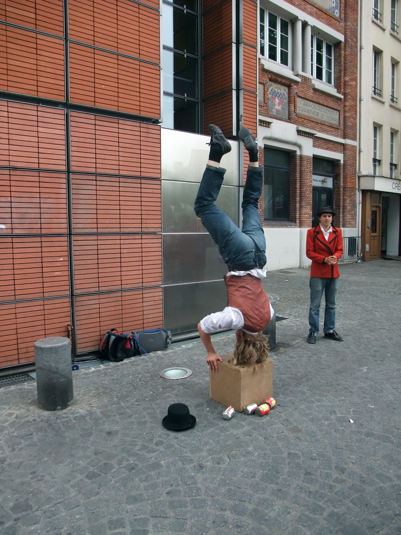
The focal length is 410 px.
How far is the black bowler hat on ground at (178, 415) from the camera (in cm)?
377.7
